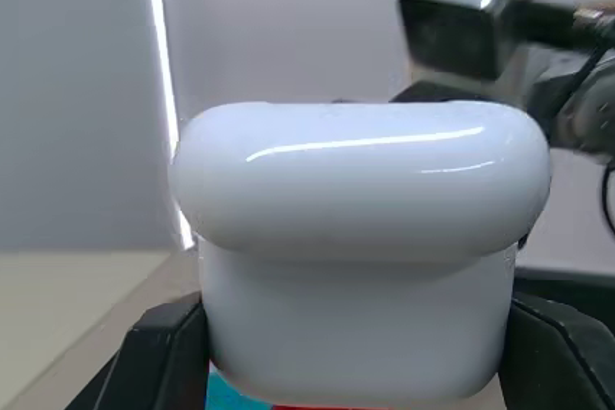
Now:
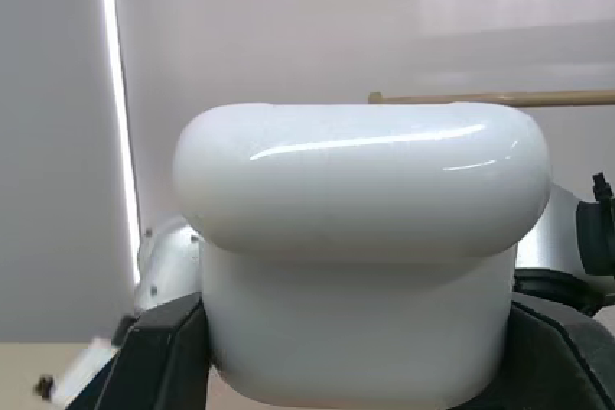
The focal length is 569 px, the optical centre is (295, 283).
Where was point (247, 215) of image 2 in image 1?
moved
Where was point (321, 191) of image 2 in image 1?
moved
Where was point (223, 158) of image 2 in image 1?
moved
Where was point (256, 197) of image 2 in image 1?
moved
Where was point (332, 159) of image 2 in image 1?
moved
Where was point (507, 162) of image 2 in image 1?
on the gripper
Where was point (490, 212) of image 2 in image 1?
on the gripper
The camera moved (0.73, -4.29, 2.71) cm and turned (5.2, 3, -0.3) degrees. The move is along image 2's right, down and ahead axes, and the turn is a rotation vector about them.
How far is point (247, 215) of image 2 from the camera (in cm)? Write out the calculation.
Match in image 1: it moved, so can't triangulate
Estimated depth: about 7.5 cm
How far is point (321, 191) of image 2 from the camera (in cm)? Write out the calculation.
Match in image 1: it moved, so can't triangulate
Estimated depth: about 7.3 cm
